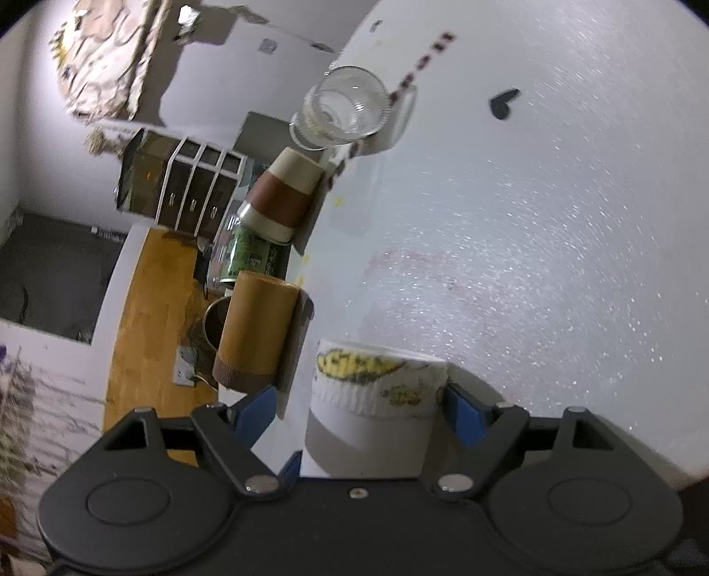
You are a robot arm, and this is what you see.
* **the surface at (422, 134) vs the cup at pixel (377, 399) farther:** the surface at (422, 134)
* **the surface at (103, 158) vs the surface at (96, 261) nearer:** the surface at (103, 158)
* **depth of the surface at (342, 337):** 262 mm
